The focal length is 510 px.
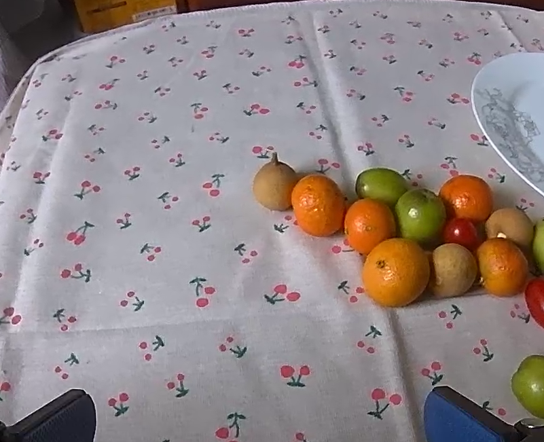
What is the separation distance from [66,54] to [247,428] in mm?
381

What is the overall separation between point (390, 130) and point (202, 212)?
14.3cm

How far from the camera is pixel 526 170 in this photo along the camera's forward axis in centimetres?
29.9

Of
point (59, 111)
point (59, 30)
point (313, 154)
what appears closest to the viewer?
point (313, 154)

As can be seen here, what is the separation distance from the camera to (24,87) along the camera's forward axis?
1.444 ft

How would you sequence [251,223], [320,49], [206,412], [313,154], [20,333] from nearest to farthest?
[206,412], [20,333], [251,223], [313,154], [320,49]

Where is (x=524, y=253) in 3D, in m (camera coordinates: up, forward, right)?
(-0.016, 0.259, 0.142)

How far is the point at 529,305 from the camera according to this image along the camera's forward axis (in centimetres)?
24.2

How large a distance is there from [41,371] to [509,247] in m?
0.252

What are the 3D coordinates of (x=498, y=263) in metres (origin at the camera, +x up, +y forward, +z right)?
(-0.020, 0.241, 0.116)

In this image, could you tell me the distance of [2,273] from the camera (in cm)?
27.6

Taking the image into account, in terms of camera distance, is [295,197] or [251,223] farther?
[251,223]

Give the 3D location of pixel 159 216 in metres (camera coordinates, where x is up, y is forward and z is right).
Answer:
(0.003, 0.302, -0.068)

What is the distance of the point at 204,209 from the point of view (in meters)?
0.304

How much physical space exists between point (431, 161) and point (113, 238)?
209 mm

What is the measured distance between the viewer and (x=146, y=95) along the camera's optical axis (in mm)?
383

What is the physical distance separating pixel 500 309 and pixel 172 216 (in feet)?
0.644

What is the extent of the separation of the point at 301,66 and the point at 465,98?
0.132 metres

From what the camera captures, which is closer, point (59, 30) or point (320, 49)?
point (320, 49)

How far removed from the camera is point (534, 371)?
205 millimetres

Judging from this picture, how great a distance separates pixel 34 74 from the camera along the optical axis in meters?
0.422

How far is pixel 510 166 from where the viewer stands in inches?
11.78
